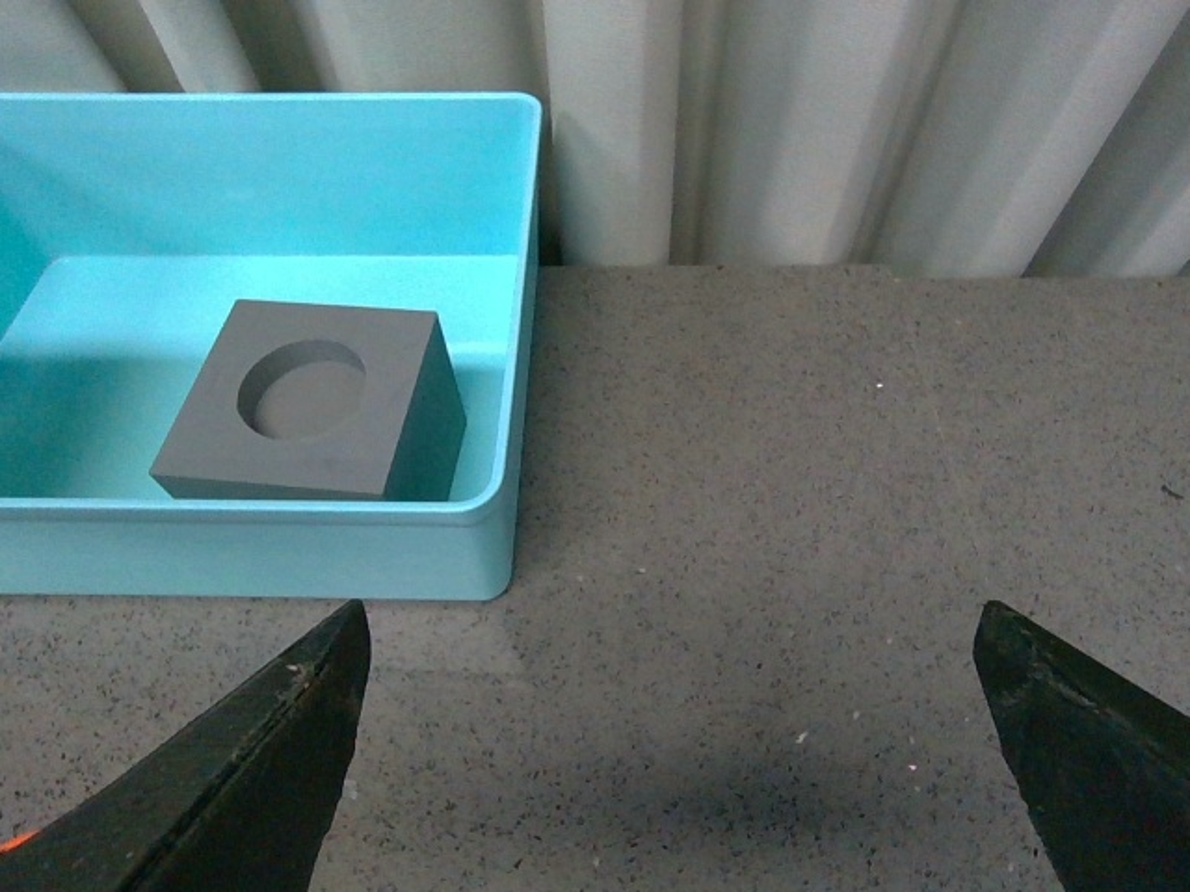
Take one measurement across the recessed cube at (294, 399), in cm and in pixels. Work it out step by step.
True span ≈ 11.2 cm
Opposite edges: (186, 398), (459, 403)
Apparent span = √((459 - 186)² + (403 - 398)²) = 273 px
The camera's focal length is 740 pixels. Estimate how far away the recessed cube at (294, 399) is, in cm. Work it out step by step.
Depth = focal length · true span / apparent span = 740 · 11.2 / 273 = 30.4 cm
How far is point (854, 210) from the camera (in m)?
0.421
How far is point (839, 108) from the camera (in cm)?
36.8
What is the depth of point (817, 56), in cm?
35.5
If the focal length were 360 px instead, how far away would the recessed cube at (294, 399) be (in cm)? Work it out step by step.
Depth = focal length · true span / apparent span = 360 · 11.2 / 273 = 14.8 cm
